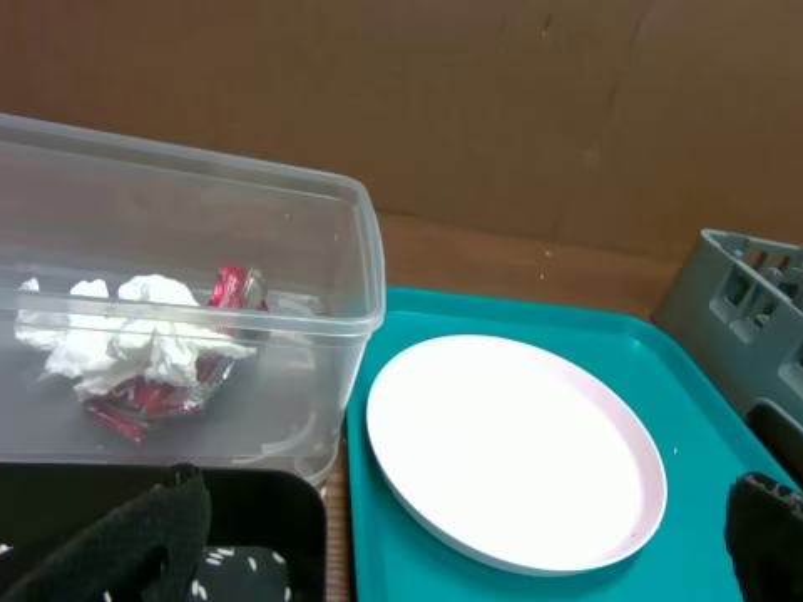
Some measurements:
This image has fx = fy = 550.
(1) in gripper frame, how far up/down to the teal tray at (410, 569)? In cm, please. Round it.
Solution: down: 16
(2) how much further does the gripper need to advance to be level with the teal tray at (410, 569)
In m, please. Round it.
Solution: 0.11
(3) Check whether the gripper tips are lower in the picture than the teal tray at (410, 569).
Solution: no
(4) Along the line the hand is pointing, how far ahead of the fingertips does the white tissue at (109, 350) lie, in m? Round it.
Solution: 0.12
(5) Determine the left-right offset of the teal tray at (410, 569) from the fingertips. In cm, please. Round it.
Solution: left: 3
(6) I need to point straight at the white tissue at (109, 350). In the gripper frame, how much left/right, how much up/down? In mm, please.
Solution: left: 145, down: 41
